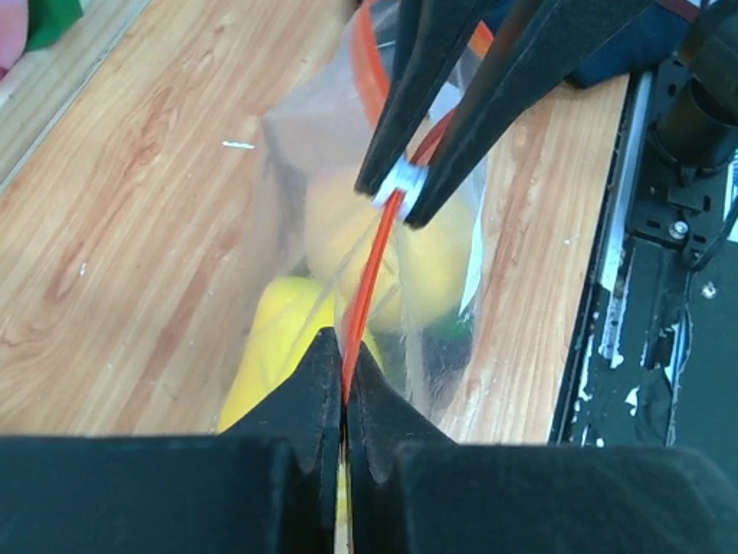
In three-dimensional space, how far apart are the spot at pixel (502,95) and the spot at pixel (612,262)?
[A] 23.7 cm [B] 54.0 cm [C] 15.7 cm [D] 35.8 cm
[D]

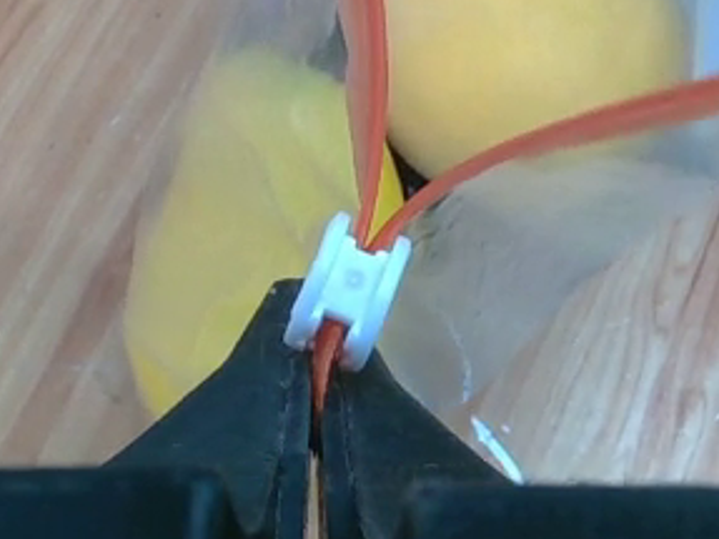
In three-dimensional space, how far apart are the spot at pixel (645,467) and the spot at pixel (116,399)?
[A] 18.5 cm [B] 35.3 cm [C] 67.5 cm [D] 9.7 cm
[A]

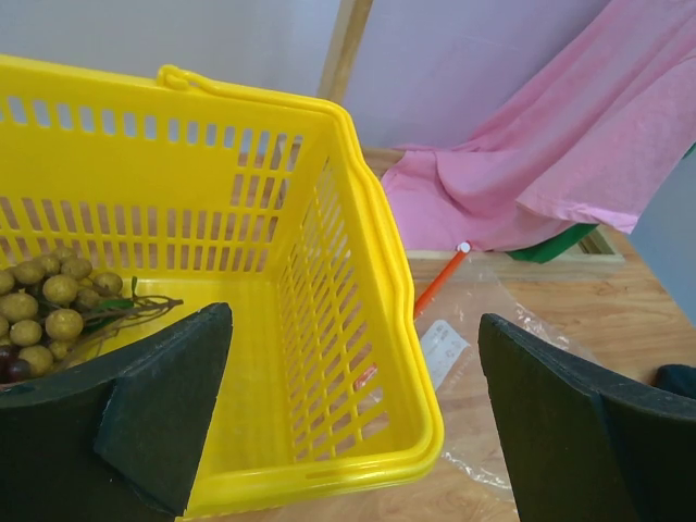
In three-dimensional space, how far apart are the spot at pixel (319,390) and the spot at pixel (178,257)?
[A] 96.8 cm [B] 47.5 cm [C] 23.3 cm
[C]

